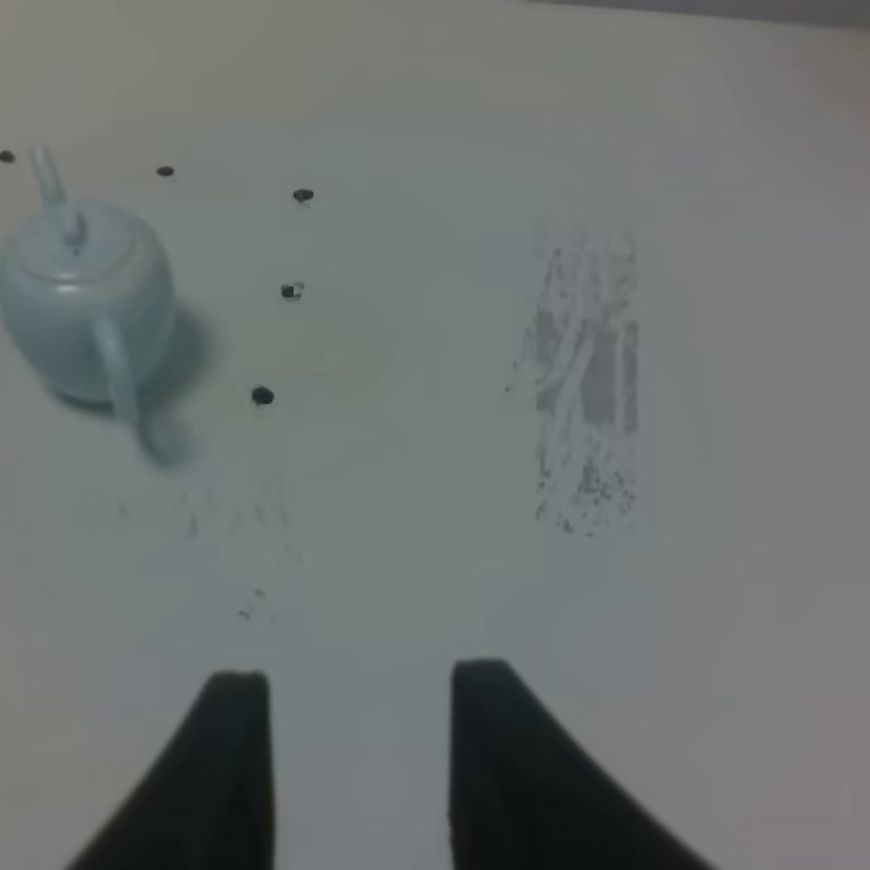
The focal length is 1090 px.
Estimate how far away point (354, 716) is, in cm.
37.9
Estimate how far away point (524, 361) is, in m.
0.48
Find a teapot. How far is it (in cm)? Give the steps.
Position in the image: (82, 270)
Edge pixels: (47, 387), (117, 206)
Size in the image = sqrt((117 - 47)**2 + (387 - 206)**2) = 194 px
Real size ~ 7.9 cm
Depth = focal length * real size / size in the image = 1090 * 7.9 / 194 = 44.4 cm
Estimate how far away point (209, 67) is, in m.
0.64
